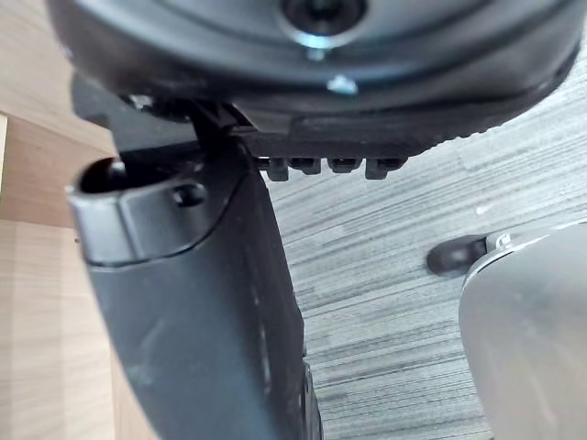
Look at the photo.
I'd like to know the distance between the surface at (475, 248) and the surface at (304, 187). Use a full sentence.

The direct distance between the surface at (475, 248) and the surface at (304, 187) works out to 39.0 cm.

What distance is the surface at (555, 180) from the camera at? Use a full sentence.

In this image, the depth of the surface at (555, 180) is roughly 50.3 cm.

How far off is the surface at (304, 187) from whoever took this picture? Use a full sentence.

In camera coordinates, the surface at (304, 187) has a depth of 69.8 cm.

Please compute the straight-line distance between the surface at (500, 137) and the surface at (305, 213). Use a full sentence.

The 3D distance between the surface at (500, 137) and the surface at (305, 213) comes to 43.1 cm.

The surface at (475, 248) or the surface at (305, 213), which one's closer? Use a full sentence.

Looking at the surface at (305, 213) and the surface at (475, 248), what sits nearer the lens is the surface at (475, 248).

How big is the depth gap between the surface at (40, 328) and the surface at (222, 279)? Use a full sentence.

The extra depth of the surface at (40, 328) over the surface at (222, 279) is 51.7 cm.

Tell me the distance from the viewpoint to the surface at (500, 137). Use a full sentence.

Relative to the camera, the surface at (500, 137) sits at a depth of 54.9 cm.

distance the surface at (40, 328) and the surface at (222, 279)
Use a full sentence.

The real-world distance between the surface at (40, 328) and the surface at (222, 279) is approximately 76.5 cm.

